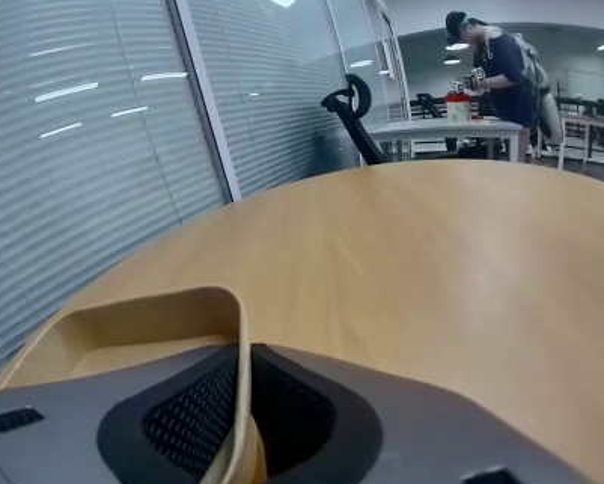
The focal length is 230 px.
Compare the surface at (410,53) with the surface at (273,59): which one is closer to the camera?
the surface at (273,59)

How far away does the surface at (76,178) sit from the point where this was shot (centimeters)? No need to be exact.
28 centimeters

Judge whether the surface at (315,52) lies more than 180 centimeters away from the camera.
no

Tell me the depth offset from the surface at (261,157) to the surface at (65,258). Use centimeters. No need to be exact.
-41 centimeters

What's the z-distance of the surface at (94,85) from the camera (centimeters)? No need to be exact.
26 centimeters

